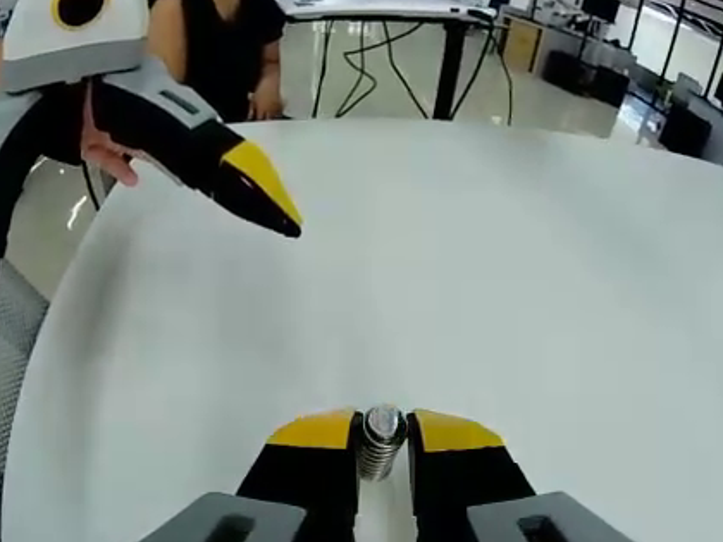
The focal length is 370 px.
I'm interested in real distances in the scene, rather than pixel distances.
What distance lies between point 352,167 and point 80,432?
0.317 m

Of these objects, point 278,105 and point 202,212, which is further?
point 278,105

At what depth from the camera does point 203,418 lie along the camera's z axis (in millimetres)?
155

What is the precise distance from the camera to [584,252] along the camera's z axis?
0.286m

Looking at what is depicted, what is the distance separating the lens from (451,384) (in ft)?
0.600

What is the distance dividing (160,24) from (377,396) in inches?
35.28

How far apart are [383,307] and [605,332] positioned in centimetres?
16.1

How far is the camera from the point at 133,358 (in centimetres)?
17.2

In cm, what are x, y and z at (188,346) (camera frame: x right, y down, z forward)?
(-9.6, 4.2, 18.4)

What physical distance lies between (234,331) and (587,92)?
486.4cm

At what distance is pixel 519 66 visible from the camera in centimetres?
373.5

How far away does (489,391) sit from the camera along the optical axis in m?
0.180

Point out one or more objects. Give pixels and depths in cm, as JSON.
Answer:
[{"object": "spring", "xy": [379, 444], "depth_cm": 10.9}]

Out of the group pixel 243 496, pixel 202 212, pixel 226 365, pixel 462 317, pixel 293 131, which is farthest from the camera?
pixel 293 131

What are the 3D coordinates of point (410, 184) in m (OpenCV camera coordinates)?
(0.046, -0.081, 0.336)

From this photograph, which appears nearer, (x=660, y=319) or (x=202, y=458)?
(x=202, y=458)

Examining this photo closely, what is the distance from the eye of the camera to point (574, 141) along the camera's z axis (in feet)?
1.637

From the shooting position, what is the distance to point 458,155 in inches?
15.69
